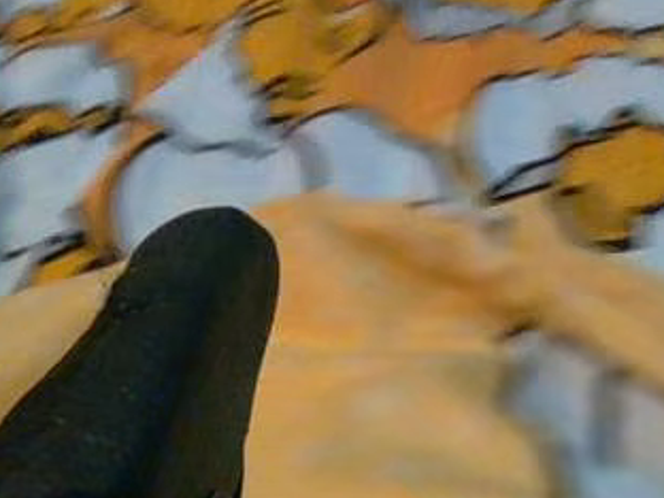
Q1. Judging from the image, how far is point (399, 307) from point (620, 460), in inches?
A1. ~3.8 inches

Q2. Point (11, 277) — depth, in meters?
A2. ~0.401 meters

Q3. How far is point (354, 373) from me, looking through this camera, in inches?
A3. ~10.7 inches

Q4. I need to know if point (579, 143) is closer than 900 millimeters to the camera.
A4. yes

